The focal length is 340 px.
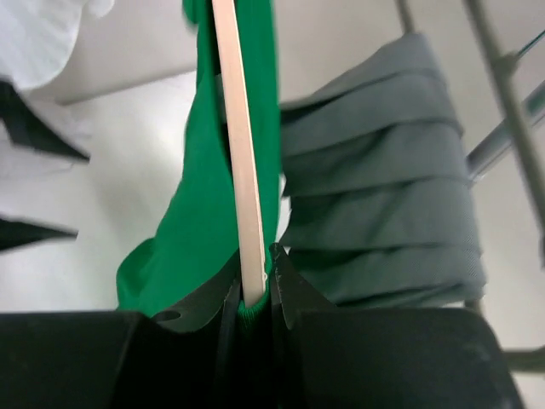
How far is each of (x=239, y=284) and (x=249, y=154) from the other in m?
0.04

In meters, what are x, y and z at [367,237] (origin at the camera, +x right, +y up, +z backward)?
(0.073, -0.024, -0.264)

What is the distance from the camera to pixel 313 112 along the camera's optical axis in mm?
324

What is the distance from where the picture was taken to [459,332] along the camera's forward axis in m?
0.03

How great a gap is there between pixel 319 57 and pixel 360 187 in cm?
43.7

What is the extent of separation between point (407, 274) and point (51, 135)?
1.247 feet

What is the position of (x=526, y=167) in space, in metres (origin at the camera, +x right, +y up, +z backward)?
(0.134, 0.021, -0.177)

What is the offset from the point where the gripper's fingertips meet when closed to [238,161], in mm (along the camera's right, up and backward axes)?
(-5, 32, 54)

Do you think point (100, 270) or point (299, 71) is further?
point (299, 71)

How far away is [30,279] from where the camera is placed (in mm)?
553

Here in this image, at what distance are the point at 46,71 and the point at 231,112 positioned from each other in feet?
1.69

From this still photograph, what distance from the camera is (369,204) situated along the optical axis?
27.1cm

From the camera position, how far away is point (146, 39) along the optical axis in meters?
0.77

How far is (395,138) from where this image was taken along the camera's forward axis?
26.1 centimetres

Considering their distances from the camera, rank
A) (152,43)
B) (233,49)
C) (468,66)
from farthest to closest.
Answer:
1. (152,43)
2. (468,66)
3. (233,49)

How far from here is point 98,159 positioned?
2.286 ft

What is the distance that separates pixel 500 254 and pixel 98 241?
67.3cm

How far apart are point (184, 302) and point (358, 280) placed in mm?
207

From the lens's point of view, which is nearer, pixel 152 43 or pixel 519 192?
pixel 519 192

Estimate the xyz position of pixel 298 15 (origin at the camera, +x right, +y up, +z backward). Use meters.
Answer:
(0.045, 0.358, -0.626)

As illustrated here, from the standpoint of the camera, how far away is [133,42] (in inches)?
29.54

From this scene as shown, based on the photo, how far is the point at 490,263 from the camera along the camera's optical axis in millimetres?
526

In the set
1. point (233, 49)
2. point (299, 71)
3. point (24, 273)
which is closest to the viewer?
point (233, 49)

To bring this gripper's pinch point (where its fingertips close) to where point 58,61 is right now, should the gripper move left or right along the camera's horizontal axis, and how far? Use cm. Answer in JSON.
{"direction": "left", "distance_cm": 30.3}

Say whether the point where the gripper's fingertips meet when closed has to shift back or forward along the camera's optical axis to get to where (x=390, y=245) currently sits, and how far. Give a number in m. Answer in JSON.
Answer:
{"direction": "forward", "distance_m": 0.098}

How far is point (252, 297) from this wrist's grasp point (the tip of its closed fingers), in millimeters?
58

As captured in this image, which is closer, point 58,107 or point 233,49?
point 233,49
